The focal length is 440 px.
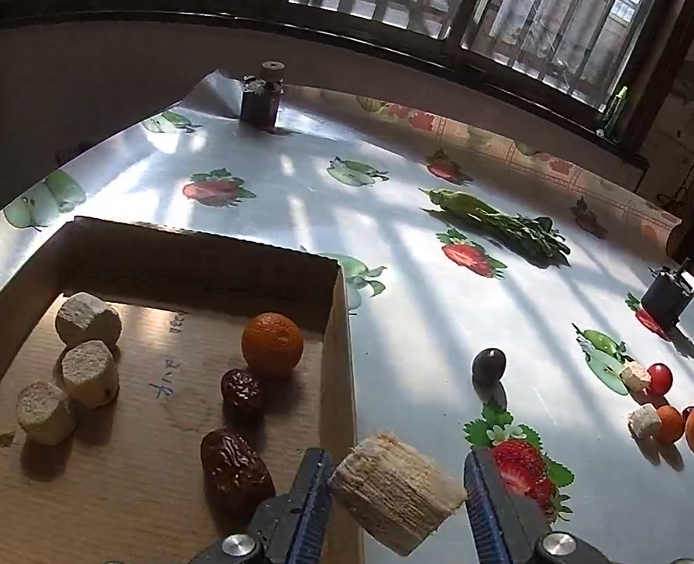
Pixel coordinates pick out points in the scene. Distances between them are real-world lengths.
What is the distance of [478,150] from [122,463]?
2.174 ft

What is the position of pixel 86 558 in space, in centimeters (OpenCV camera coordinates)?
(-11.4, 10.8, 13.4)

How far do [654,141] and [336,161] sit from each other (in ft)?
4.182

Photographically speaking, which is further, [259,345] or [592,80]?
[592,80]

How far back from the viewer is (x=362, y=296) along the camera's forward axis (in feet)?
1.098

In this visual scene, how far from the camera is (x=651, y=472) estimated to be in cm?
24.8

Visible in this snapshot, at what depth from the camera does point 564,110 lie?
50.45 inches

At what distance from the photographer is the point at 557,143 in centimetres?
124.9

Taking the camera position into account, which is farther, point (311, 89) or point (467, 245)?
point (311, 89)

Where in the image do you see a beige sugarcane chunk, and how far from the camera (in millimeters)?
(398, 501), 105 millimeters

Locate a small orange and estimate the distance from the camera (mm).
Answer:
[272,343], 230 mm

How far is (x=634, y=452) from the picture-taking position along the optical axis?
0.263 metres

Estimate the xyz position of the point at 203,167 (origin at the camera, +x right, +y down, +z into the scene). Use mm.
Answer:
(-159, -128, 460)

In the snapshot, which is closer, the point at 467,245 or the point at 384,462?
the point at 384,462

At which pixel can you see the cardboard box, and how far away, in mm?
(345,363), 224 mm

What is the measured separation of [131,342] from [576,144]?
4.609ft

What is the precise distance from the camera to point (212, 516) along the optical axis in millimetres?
168

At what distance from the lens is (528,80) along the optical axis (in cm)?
124.9

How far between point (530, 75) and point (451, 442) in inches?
54.70

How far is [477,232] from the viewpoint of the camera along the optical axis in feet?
1.642
